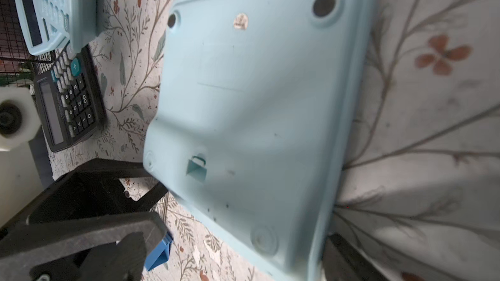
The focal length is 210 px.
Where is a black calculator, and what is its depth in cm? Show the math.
Position in the image: (67, 90)
Endpoints: (57, 56), (79, 141)
Apparent span = sqrt((79 - 57)^2 + (141 - 56)^2) = 88 px
Actual span: about 12.4 cm
Depth = focal length * actual span / apparent span = 210 * 12.4 / 88 = 29.6 cm
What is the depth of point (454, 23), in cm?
6.7
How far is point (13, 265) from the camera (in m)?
0.100
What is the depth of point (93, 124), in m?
0.276
